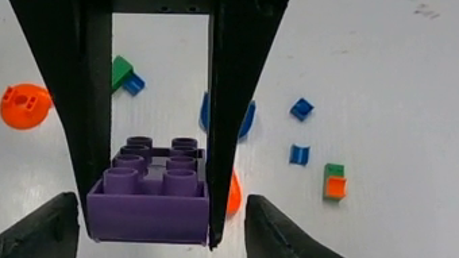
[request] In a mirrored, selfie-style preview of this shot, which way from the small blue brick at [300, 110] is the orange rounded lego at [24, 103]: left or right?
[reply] right
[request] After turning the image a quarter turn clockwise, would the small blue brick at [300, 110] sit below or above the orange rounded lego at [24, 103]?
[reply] below
